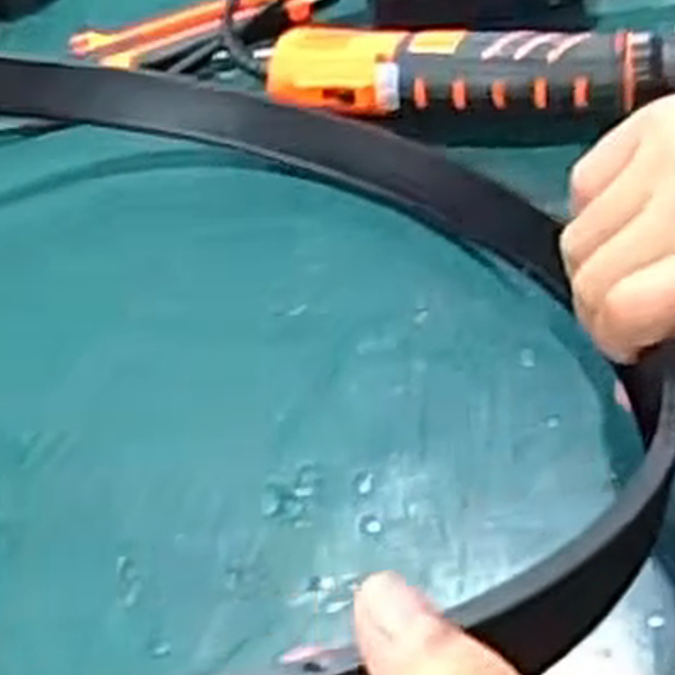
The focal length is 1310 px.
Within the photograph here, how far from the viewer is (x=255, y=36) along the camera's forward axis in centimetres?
69.5

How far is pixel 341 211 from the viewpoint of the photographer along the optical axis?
0.61m

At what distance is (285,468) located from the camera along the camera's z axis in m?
0.54

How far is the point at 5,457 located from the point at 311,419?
0.13 m

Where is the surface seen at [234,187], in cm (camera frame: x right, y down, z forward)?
(-5.0, -7.3, 63.8)

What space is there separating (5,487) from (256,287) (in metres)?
0.14

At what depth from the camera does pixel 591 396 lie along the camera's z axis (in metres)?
0.52

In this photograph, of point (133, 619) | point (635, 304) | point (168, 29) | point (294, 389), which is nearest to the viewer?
point (635, 304)

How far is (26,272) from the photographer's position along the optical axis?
2.083 feet

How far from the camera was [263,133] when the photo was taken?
2.075 ft

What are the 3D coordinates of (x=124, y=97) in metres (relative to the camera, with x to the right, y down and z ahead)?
(-0.102, -0.115, 0.635)

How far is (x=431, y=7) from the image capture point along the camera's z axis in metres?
0.66

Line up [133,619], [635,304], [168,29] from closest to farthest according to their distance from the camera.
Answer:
[635,304] < [133,619] < [168,29]

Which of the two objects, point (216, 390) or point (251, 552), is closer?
point (251, 552)

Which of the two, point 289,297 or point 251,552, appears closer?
point 251,552

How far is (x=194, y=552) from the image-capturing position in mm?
526

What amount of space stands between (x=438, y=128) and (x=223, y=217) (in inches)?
4.40

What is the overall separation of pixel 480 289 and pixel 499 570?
12.9cm

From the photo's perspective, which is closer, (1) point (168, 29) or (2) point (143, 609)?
(2) point (143, 609)

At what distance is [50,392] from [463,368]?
0.602ft

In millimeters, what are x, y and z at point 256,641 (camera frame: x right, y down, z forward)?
(-29, 110, 492)

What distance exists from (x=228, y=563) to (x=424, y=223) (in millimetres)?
173

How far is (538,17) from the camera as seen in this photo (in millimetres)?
657
